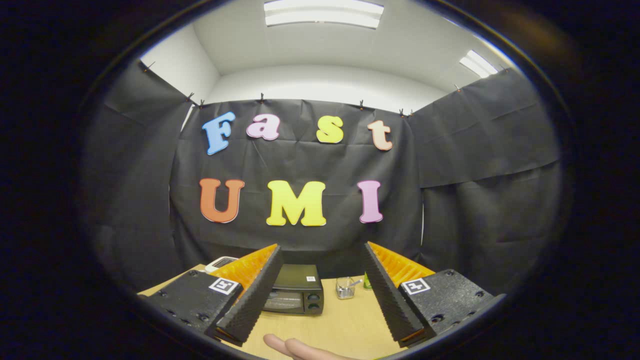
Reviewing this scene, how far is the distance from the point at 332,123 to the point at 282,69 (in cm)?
121.8

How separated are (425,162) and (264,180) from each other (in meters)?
1.16

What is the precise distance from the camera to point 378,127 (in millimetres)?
1222

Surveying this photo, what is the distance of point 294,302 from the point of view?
385 millimetres

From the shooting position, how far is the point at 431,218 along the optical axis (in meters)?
0.95

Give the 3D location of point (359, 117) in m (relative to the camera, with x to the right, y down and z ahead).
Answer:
(0.288, -0.659, 1.241)

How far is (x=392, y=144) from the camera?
3.911 feet

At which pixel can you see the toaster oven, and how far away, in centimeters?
[295, 290], 40.4 centimeters

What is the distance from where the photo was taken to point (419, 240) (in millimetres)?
987

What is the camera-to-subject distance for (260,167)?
0.98 meters

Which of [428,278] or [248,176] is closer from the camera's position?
[428,278]

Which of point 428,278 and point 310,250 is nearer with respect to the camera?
point 428,278

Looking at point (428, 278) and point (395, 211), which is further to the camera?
point (395, 211)

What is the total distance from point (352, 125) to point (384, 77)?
1361 millimetres

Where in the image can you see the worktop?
[345,320]

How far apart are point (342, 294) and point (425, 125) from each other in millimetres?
1426

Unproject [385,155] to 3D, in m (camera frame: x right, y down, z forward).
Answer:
(0.454, -0.267, 1.146)

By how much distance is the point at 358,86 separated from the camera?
1.46m

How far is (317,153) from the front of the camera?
107.5 centimetres
